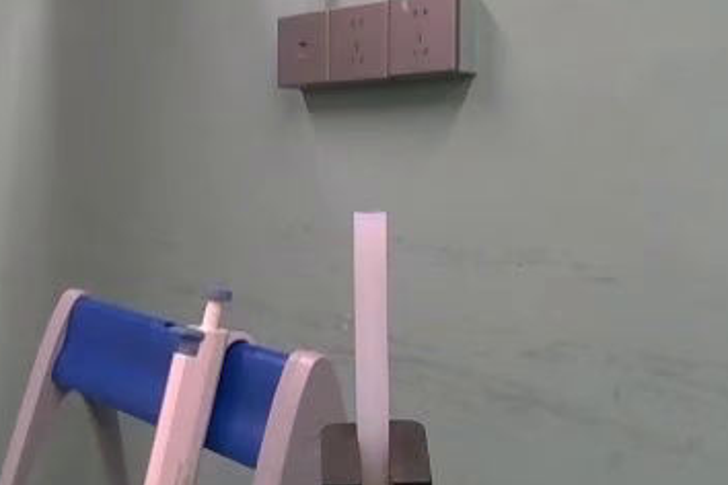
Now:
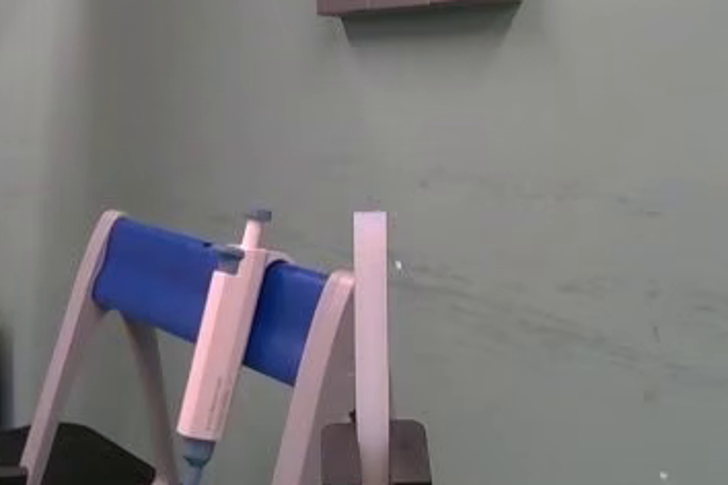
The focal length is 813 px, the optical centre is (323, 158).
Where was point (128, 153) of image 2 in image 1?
[90, 224]
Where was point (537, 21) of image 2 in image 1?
[490, 94]
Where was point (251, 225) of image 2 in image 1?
[212, 305]
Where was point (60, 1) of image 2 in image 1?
[22, 72]
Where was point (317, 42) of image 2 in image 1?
[277, 114]
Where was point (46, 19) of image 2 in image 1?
[8, 91]
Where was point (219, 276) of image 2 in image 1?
[179, 358]
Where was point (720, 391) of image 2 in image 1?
[681, 456]
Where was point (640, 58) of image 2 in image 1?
[589, 129]
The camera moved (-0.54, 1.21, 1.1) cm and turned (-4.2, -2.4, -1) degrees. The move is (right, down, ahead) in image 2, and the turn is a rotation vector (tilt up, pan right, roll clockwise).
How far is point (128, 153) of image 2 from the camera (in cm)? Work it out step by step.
Same point in image 1: (90, 224)
Lens distortion: small
Corrected for the turn = (90, 224) rotated by (4.2, 2.4, 1) degrees = (127, 160)
Disparity in y = 160 − 153 = 7 px, too small to triangulate
Depth by eye ≈ 131.8 cm
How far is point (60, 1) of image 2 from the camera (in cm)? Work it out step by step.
Same point in image 1: (22, 72)
Lens distortion: small
Corrected for the turn = (22, 72) rotated by (4.2, 2.4, 1) degrees = (59, 8)
Disparity in y = 8 − 1 = 7 px, too small to triangulate
Depth by eye ≈ 147.0 cm
